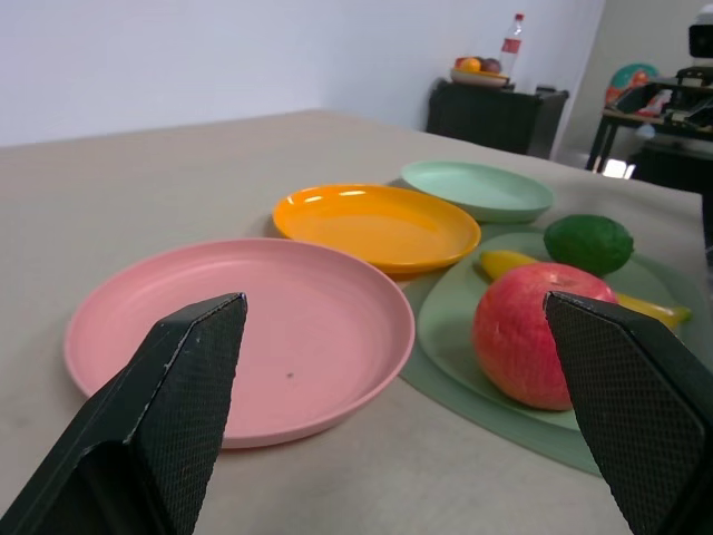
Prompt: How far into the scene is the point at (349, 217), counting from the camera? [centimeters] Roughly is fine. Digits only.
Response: 45

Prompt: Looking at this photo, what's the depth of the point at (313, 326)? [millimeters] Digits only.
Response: 278

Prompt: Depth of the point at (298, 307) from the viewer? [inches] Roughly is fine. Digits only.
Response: 12

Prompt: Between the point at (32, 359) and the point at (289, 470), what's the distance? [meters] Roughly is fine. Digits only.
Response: 0.16

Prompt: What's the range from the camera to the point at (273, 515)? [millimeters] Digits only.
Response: 172

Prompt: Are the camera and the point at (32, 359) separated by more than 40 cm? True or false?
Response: False

